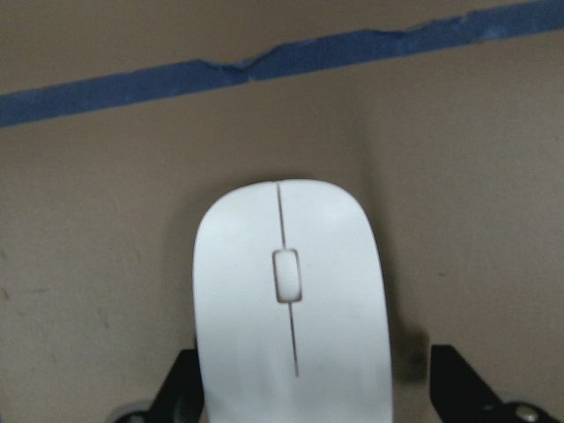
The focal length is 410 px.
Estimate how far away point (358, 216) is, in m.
0.126
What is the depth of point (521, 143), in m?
0.138
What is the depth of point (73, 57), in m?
0.131
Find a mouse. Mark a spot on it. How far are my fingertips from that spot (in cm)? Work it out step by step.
Where the fingertips would meet: at (313, 359), depth ~ 16.0 cm
Mouse: at (293, 335), depth ~ 12.5 cm
Forward = object depth - fingertip depth = 12.5 - 16.0 = -3.5 cm
Right of the fingertips ~ -0.9 cm
Down from the fingertips ~ -2.0 cm
Total distance = sqrt(forward**2 + right**2 + down**2) = sqrt((-3.5)**2 + (-0.9)**2 + (-2.0)**2) = 4.1 cm
